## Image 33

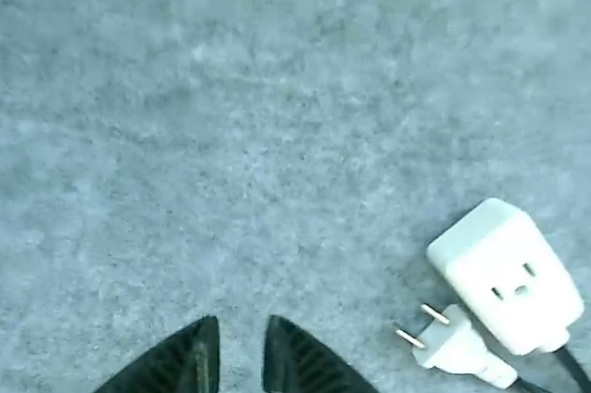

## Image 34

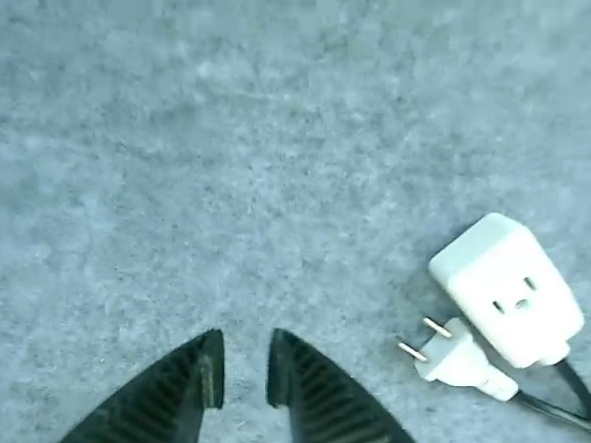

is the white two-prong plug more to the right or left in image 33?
right
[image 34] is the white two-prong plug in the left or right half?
right
